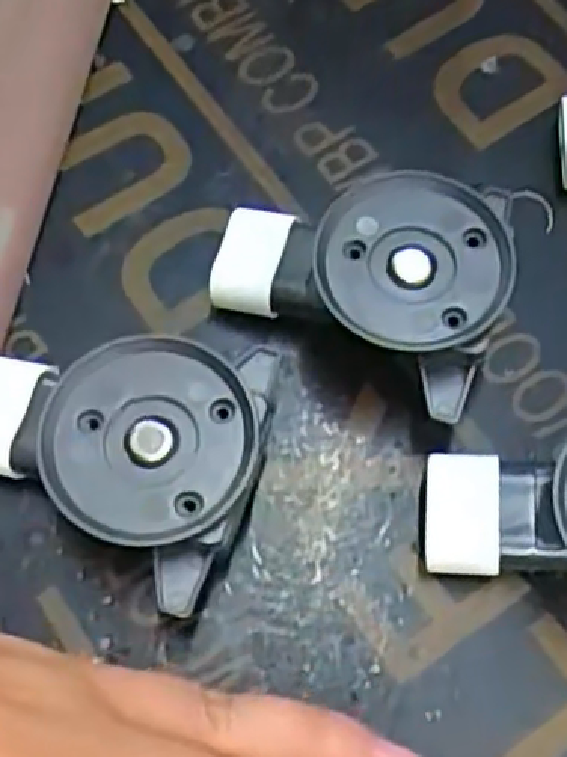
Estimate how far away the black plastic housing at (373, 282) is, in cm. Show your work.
Endpoints: (233, 210), (498, 319)
Physical size ≈ 6.6 cm
Size in pixels = √((498 − 233)² + (319 − 210)²) = 287 px
Focal length ≈ 950 px
Depth = focal length × physical size ÷ size in pixels = 950 × 6.6 ÷ 287 = 21.8 cm
